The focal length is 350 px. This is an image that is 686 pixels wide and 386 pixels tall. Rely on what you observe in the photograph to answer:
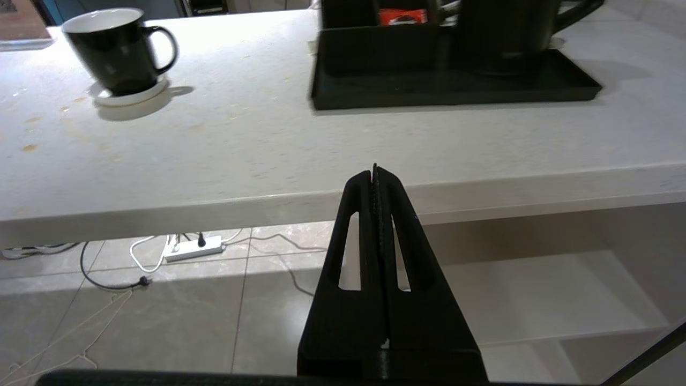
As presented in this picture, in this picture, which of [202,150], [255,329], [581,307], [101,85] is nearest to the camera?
[202,150]

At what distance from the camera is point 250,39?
1.938ft

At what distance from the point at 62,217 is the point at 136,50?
0.773ft

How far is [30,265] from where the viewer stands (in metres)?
1.329

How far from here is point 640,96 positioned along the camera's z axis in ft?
1.386

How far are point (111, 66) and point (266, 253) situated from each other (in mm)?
981

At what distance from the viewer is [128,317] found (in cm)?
115.7

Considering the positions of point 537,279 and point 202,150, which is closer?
point 202,150

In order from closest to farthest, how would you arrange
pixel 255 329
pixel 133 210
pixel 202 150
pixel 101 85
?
pixel 133 210
pixel 202 150
pixel 101 85
pixel 255 329

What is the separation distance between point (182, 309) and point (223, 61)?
0.948 metres

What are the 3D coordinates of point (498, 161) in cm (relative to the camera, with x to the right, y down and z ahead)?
(15.1, -3.3, 33.5)

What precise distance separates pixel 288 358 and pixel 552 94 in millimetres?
974

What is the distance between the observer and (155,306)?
1.182 meters

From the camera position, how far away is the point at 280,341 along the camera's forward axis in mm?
1077

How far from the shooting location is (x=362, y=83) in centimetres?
46.4

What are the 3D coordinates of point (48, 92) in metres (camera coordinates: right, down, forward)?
(-0.415, -0.146, 0.480)

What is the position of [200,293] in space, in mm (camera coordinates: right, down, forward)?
(-506, 344, 1211)

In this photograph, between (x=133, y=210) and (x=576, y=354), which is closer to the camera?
(x=133, y=210)

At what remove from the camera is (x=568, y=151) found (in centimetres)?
34.5

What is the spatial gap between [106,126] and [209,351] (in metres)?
0.878

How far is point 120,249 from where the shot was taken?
1363 millimetres

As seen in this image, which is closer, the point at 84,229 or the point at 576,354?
the point at 84,229

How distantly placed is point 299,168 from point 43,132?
1.051 ft
